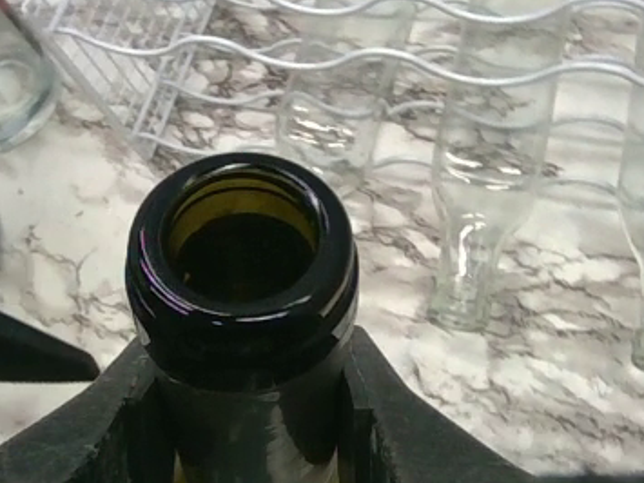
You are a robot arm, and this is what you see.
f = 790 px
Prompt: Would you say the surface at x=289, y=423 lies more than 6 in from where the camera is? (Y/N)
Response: N

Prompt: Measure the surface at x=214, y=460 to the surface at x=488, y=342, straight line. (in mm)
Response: 315 mm

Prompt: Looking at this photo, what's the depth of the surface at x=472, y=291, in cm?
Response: 42.2 cm

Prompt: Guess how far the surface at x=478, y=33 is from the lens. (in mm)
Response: 504 mm

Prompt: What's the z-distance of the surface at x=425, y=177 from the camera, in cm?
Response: 46.7 cm

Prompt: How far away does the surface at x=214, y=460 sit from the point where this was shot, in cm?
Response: 11.7 cm

